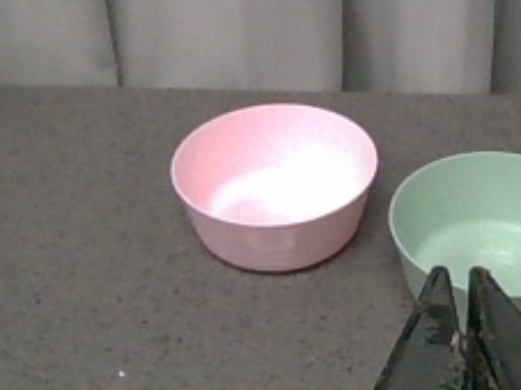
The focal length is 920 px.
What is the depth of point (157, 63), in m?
0.707
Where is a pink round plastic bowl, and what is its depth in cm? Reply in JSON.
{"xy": [274, 177], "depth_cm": 58.7}
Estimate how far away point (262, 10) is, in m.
0.659
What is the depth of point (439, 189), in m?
0.530
